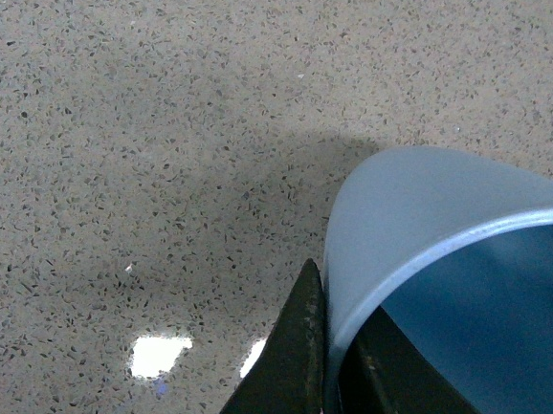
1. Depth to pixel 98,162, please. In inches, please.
Depth: 6.9 inches.
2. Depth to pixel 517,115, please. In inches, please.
Depth: 8.4 inches.
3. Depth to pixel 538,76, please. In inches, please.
Depth: 8.7 inches.
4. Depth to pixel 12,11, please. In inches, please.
Depth: 7.0 inches.
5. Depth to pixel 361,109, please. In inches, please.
Depth: 7.9 inches.
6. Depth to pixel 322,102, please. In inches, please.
Depth: 7.8 inches.
